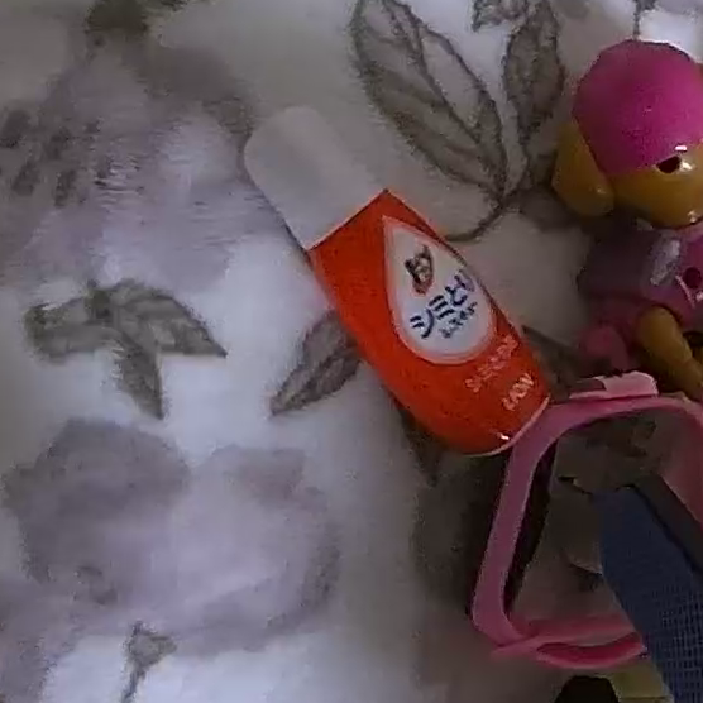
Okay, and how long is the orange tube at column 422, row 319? It's 7.4 cm long.
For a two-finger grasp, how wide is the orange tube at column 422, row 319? 2.4 cm wide.
